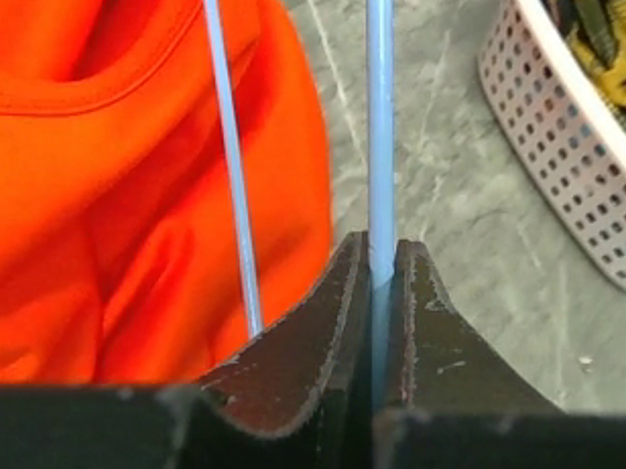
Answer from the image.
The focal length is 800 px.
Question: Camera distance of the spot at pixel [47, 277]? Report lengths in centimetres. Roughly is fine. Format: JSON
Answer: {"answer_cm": 26}

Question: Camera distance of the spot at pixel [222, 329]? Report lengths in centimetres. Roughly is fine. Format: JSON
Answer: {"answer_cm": 29}

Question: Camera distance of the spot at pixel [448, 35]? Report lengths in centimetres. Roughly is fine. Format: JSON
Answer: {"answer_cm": 46}

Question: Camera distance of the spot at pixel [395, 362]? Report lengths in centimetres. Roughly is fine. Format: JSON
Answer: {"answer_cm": 9}

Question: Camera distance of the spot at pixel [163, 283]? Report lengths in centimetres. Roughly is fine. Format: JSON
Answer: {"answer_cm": 28}

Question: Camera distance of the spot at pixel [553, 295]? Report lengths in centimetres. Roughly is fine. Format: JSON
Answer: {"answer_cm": 40}

